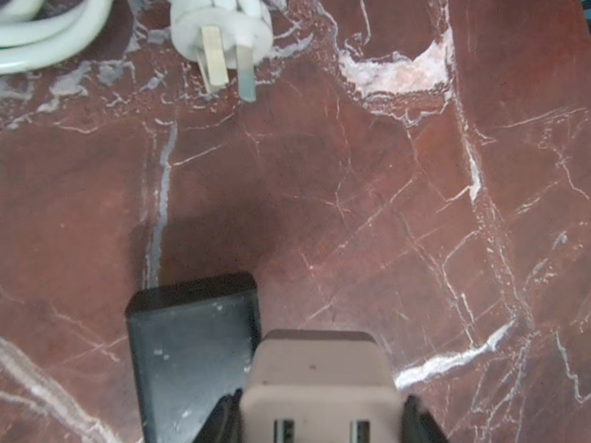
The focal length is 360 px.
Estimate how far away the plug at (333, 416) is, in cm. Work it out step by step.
Actual size ≈ 3.7 cm
Endpoints: (242, 414), (400, 418)
Apparent size = √((400 - 242)² + (418 - 414)²) = 158 px
Distance from the camera = focal length × actual size / apparent size = 360 × 3.7 / 158 = 8.4 cm
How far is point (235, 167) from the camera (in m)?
0.16
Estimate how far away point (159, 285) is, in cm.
15.5
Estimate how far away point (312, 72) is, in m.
0.17
